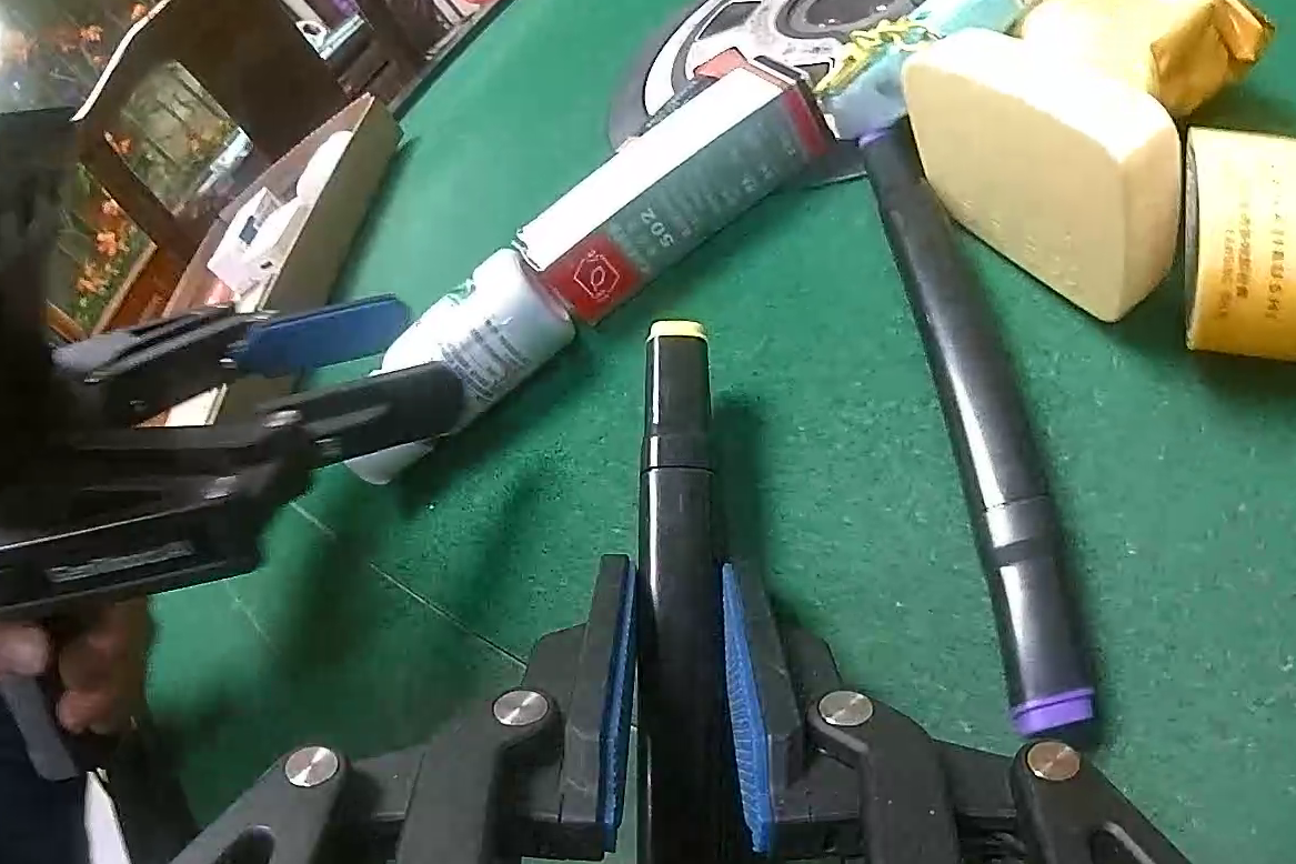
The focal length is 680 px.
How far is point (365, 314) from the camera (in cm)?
20.6
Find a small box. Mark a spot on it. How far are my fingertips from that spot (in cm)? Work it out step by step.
Where the fingertips would meet: at (672, 587), depth ≈ 12.9 cm
Small box: at (737, 141), depth ≈ 17.7 cm
Ahead = object depth − fingertip depth = 17.7 − 12.9 = 4.8 cm
Right of the fingertips ≈ 1.8 cm
Down from the fingertips ≈ -10.7 cm
Straight-line distance = √(ahead² + right² + down²) = √(4.8² + 1.8² + (-10.7)²) = 11.9 cm
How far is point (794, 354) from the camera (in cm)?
15.5
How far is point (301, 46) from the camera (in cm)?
55.5
